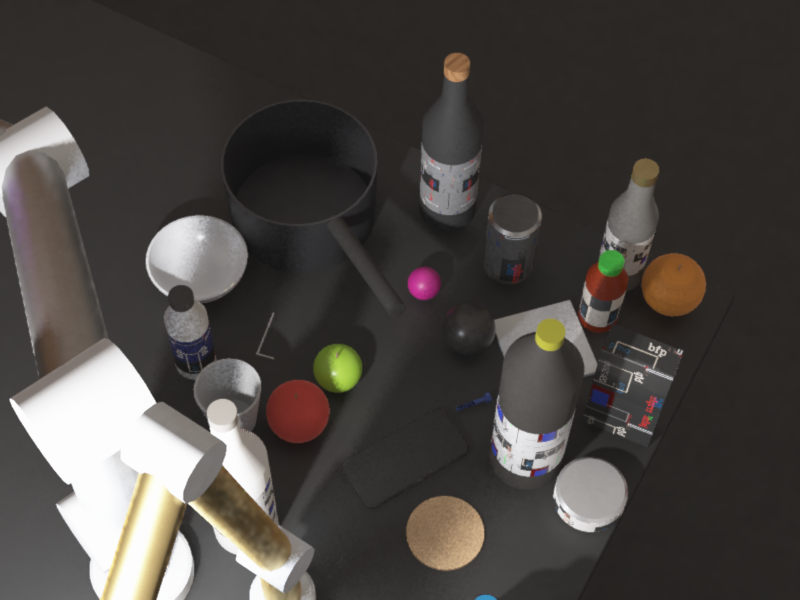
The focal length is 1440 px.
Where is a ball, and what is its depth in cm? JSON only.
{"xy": [424, 283], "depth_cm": 183.3}
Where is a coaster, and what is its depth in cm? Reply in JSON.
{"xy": [445, 533], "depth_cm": 169.8}
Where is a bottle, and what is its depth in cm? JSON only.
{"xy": [535, 406], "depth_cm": 154.2}
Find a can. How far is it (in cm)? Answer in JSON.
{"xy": [590, 494], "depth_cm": 169.2}
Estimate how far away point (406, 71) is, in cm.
326.0
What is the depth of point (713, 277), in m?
2.987
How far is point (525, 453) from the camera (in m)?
1.645
